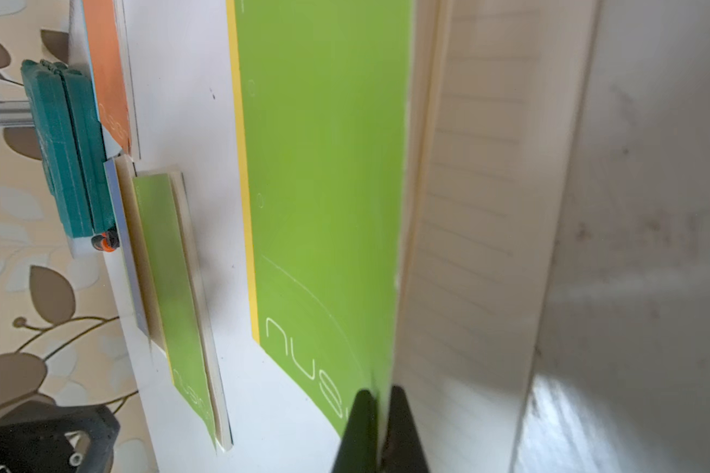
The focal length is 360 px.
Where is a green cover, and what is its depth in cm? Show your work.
Location: (161, 229)
Opposite edges: (151, 175), (195, 410)
Span in pixels = sqrt((195 - 151)^2 + (410 - 175)^2) = 239 px
Actual span ≈ 21.8 cm
Depth = focal length * actual span / span in pixels = 360 * 21.8 / 239 = 32.8 cm
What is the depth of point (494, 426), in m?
0.102
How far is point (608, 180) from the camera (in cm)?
7.2
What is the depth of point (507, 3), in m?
0.078
